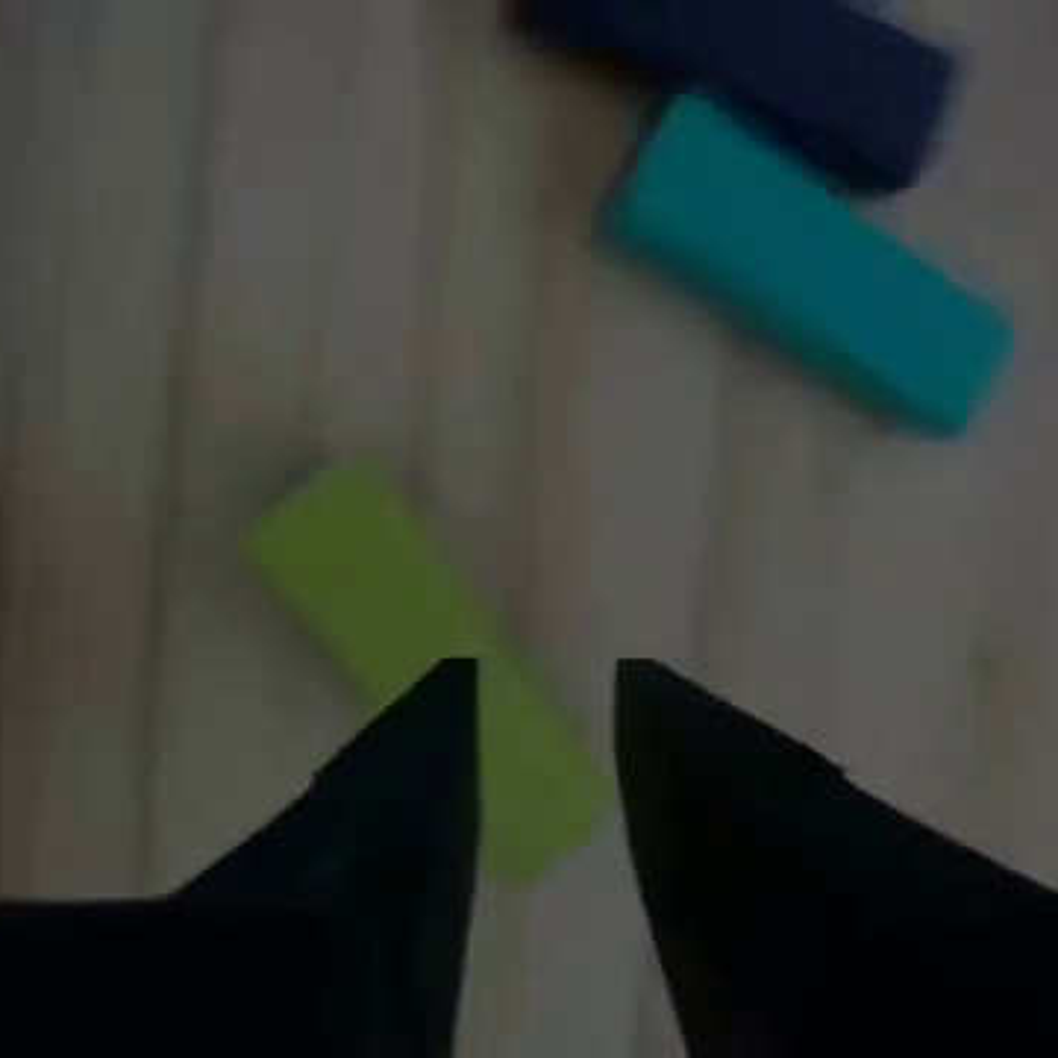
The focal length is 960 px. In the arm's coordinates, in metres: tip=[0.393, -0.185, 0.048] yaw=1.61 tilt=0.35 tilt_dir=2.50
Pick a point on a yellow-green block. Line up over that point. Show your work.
Yellow-green block: at (354, 568)
Spot straight below the gripper: (463, 627)
Offset right in the image ≈ -0.017 m
Offset up in the image ≈ 0.010 m
Image right, in the arm's axes = (cos(yaw), sin(yaw)) = (cos(1.61), sin(1.61)) = (-0.039, 0.999)
Image up, in the arm's axes = (-sin(yaw), cos(yaw)) = (-0.999, -0.039)
Move = offset right × image right + offset up × image up = -0.017 × (-0.039, 0.999) + 0.010 × (-0.999, -0.039) = (-0.009, -0.017) m
New position = tip + move = (0.393, -0.185) + (-0.009, -0.017) = (0.384, -0.202) m
Length of the move = √((-0.009)² + (-0.017)²) = 0.019 m
Lined up to begin with (within 0.02 m)? 0.019 < 0.02, so yes
